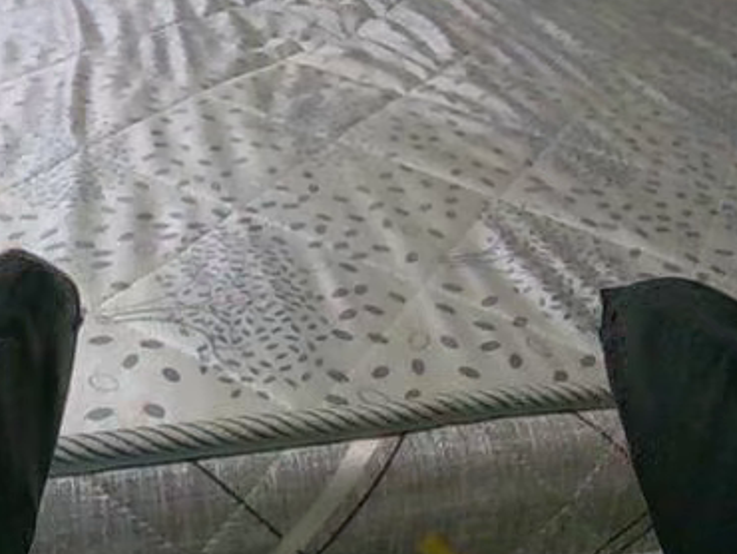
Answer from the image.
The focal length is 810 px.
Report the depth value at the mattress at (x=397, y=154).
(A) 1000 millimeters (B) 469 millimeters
B

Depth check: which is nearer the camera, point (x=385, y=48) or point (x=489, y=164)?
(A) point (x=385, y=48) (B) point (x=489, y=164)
B

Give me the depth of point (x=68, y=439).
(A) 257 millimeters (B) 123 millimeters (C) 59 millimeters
A

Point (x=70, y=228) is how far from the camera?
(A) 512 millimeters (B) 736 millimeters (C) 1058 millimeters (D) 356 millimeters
D

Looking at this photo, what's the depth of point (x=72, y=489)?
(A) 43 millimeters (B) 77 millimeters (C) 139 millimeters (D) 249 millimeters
D

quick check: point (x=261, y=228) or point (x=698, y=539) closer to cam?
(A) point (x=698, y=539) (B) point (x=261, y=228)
A

